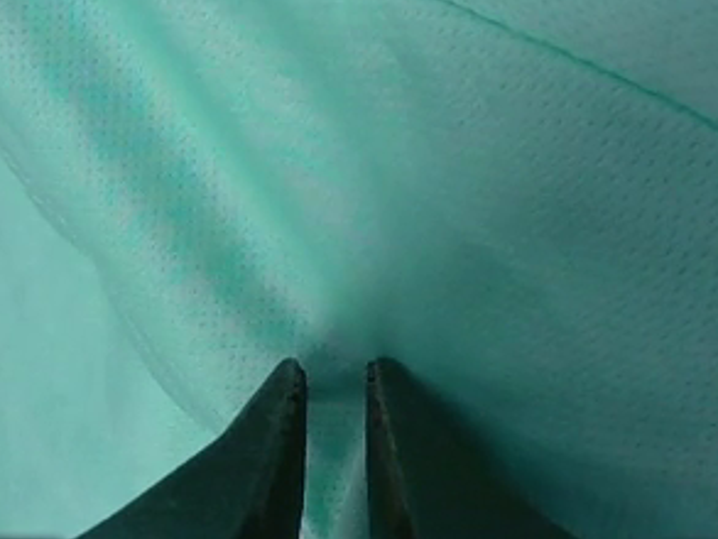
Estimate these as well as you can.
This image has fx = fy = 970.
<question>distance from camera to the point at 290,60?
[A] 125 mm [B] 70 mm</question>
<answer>A</answer>
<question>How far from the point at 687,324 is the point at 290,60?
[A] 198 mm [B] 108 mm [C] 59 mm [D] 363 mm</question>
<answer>C</answer>
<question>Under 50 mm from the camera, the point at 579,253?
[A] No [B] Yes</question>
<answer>A</answer>
